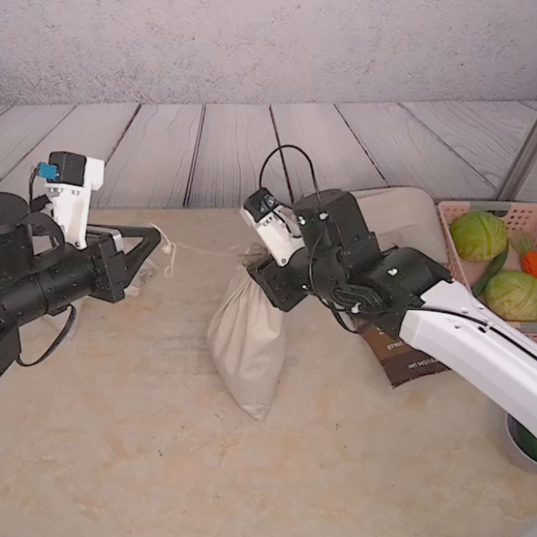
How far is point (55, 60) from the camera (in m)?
1.02
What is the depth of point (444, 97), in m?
1.08
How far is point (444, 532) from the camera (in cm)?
81.7
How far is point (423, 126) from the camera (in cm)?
112.2
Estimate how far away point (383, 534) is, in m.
0.82
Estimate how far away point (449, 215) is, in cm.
114.3
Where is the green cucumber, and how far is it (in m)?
(495, 264), 1.118 m
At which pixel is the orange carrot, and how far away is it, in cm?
(534, 262), 110.4 cm
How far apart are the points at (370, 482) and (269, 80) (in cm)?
68.9
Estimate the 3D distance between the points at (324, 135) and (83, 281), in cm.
72.6
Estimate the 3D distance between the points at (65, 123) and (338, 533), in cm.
84.1
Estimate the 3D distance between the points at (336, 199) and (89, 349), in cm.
58.4
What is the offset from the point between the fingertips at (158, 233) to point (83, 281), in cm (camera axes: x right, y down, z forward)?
-6.7, 4.9, -8.1
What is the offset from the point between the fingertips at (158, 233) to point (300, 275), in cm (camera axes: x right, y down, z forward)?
16.4, 4.8, 4.5
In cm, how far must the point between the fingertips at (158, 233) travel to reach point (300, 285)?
18.3
